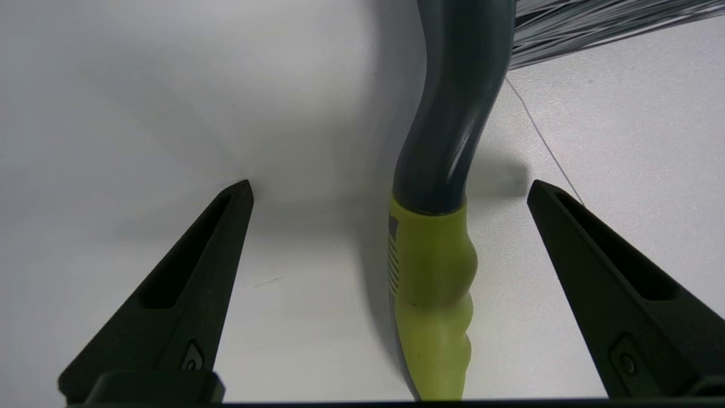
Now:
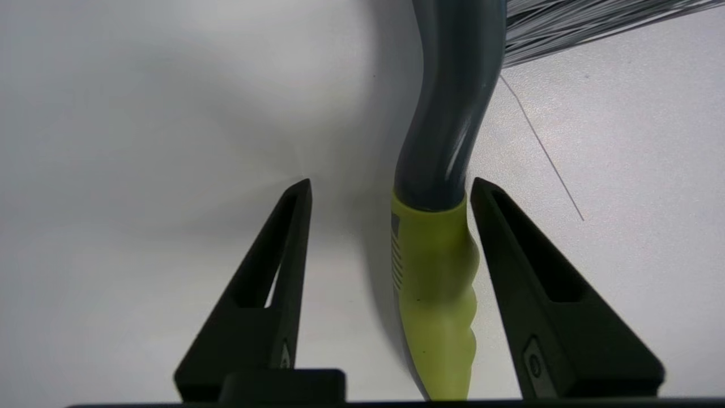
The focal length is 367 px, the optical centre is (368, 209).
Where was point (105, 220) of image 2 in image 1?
[92, 216]
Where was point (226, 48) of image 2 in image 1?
[222, 41]
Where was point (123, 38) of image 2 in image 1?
[114, 27]
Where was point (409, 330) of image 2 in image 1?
[404, 335]
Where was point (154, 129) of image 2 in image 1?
[146, 123]
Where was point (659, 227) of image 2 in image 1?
[656, 235]
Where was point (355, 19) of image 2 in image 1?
[357, 15]
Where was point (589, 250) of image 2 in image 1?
hidden
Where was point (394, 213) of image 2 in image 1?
[392, 216]
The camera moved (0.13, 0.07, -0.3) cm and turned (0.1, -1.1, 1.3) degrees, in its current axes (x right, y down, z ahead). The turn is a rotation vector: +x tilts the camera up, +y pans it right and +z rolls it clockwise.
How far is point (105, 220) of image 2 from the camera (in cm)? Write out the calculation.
Same point in image 1: (92, 216)
Lens distortion: small
Without the rotation = (92, 216) rotated by (-0.1, 1.1, -1.3) degrees = (103, 223)
Disparity in y = 223 - 220 = 3 px, too small to triangulate
Depth by eye ≈ 13.3 cm
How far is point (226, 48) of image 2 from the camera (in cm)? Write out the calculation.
Same point in image 1: (222, 41)
Lens distortion: small
Without the rotation = (222, 41) rotated by (-0.1, 1.1, -1.3) degrees = (226, 46)
Disparity in y = 46 - 48 = -2 px, too small to triangulate
Depth by eye ≈ 11.1 cm
